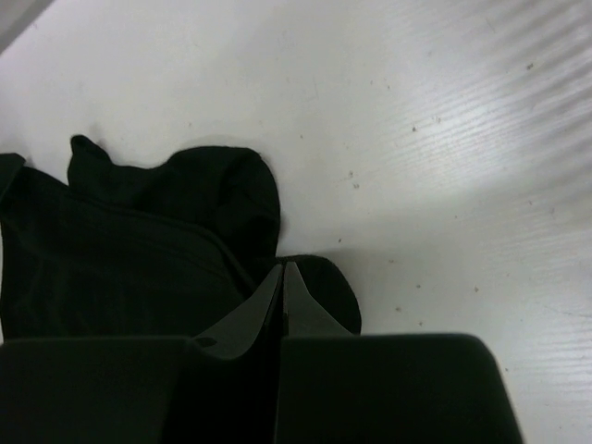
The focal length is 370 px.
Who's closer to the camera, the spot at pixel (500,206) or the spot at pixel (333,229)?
the spot at pixel (500,206)

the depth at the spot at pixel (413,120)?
207 mm

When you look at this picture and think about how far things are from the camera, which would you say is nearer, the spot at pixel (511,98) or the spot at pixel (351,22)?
the spot at pixel (511,98)

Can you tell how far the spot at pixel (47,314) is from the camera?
365 mm

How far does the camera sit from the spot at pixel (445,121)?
200 mm

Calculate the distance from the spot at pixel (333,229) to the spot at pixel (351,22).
126 mm

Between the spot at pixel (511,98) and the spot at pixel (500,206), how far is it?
56 mm

